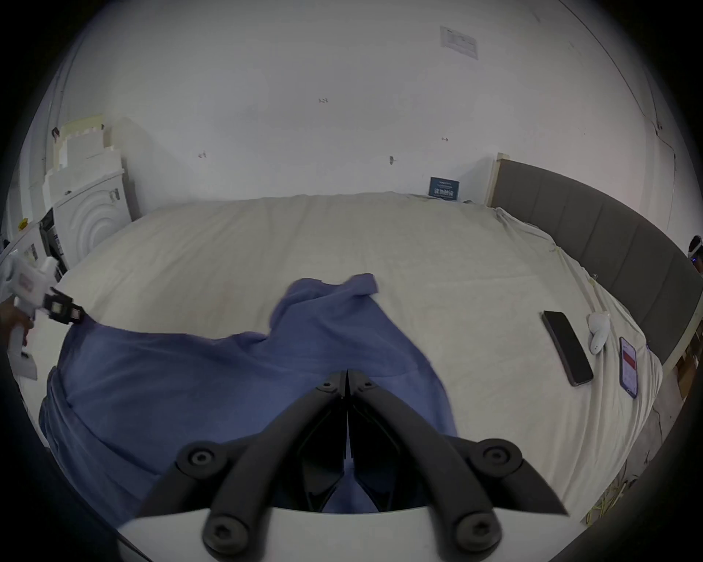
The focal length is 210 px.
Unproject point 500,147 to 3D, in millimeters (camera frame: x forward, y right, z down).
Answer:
(829, 854, -770)

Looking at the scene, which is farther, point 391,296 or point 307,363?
point 391,296

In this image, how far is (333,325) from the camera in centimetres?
24.6

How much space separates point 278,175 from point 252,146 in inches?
8.09

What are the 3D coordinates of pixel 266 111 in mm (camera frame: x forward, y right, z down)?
(710, -399, -797)

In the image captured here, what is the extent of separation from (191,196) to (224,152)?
0.326 metres

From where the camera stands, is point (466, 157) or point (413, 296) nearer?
point (413, 296)

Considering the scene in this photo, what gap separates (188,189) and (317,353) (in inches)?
48.96

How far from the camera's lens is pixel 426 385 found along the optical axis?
7.90 inches

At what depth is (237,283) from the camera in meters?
0.322

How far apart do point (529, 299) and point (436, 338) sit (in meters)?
0.259

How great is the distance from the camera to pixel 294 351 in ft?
0.722

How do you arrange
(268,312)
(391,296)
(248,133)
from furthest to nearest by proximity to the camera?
(248,133), (391,296), (268,312)

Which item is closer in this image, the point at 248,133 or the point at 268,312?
the point at 268,312

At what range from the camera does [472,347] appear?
0.242m

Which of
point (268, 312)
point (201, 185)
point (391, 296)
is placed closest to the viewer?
point (268, 312)

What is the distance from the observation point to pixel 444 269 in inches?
15.29

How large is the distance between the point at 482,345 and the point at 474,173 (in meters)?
1.102

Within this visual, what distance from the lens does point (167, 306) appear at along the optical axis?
0.260 metres

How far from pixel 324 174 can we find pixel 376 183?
0.259 metres

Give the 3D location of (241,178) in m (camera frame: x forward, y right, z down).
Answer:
(0.882, -0.559, -0.527)

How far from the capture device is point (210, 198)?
91.5cm

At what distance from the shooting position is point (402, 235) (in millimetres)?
505
